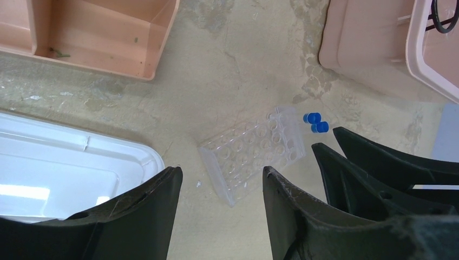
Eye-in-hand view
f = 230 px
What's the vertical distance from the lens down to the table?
25.8cm

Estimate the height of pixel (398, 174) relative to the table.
15.4cm

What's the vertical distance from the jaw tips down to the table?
13.2cm

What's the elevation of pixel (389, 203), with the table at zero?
17.3cm

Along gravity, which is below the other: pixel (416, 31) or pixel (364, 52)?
pixel (364, 52)

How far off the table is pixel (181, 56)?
0.0cm

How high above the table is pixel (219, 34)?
0.0cm

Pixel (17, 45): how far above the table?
3.9cm

